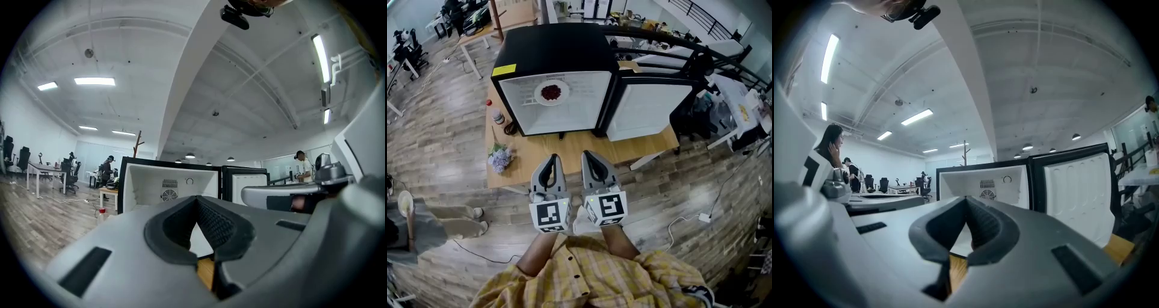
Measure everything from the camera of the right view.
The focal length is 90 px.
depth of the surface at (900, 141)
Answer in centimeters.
478.5cm

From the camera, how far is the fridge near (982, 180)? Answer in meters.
0.538m

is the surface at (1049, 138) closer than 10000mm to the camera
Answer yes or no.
yes

